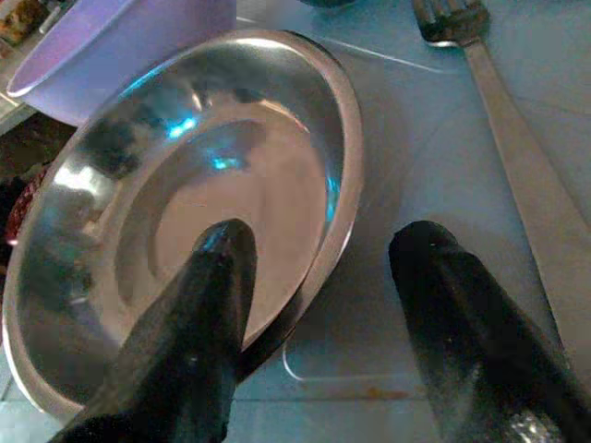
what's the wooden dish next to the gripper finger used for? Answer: the dish by the gripper finger isn't wooden, it's shiny metal, and nothing here shows what it's used for.
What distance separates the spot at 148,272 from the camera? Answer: 162 millimeters
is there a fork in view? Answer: yes, there's a fork on the right side of the photo.
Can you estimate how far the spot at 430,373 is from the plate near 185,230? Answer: 117 millimeters
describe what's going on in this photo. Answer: two dark gripper fingers reach in from the bottom, with the left one over the rim of a shiny metal dish. a fork lies to the right on a pale surface, and part of a light purple container shows at the top left. some darker, cluttered stuff is visible along the left edge.
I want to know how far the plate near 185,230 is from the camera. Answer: 163 millimeters
